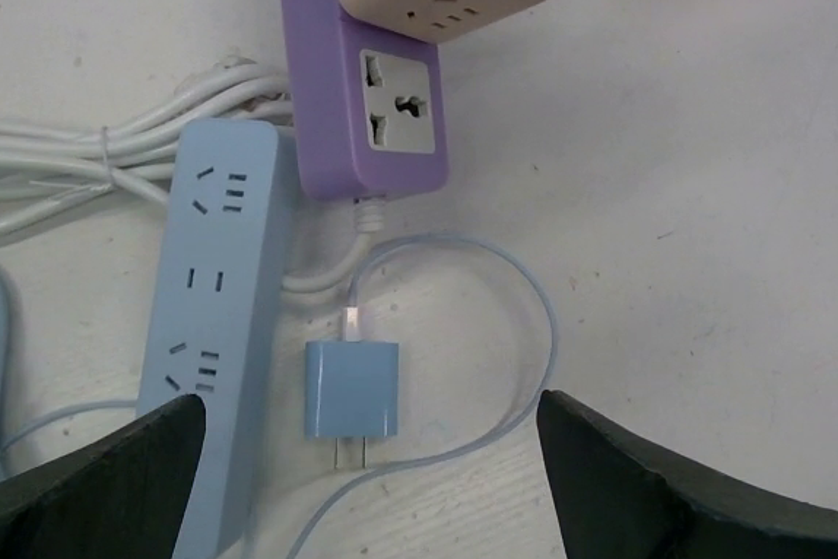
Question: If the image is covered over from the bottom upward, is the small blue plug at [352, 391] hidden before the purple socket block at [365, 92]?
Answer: yes

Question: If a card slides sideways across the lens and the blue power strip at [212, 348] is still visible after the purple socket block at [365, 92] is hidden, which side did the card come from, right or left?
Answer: right

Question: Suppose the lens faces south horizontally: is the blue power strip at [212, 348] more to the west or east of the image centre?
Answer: east

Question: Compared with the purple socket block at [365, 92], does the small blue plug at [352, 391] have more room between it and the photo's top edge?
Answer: yes

